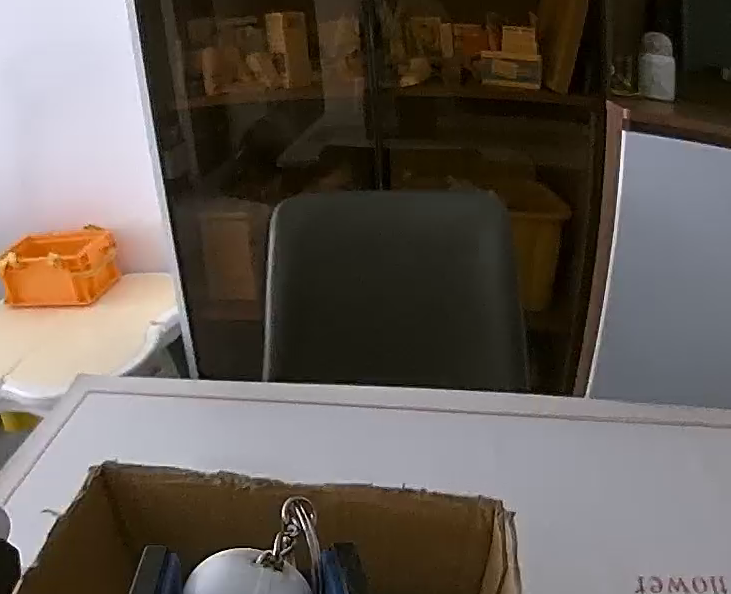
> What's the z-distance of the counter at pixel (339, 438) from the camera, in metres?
In this image, the depth of the counter at pixel (339, 438) is roughly 0.587 metres.
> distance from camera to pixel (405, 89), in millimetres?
The z-distance from the camera to pixel (405, 89) is 1072 millimetres.
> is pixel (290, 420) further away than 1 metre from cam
nope
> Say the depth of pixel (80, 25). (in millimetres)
Along the camera's viewing axis, pixel (80, 25) is 1367 millimetres out.
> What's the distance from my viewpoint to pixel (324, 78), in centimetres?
Pixel (324, 78) has a depth from the camera of 112.9 centimetres.
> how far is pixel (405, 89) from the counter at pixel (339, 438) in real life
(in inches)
The 3D distance between the counter at pixel (339, 438) and pixel (405, 89) comes to 28.1 inches.
